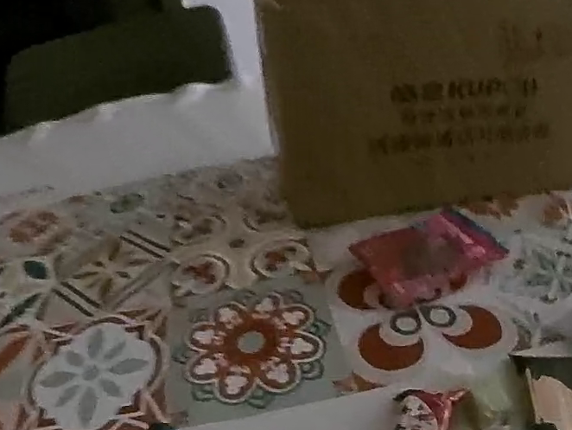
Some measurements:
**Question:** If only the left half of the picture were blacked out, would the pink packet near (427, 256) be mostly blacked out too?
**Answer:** No.

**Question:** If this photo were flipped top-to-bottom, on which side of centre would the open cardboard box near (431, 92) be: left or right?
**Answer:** Right.

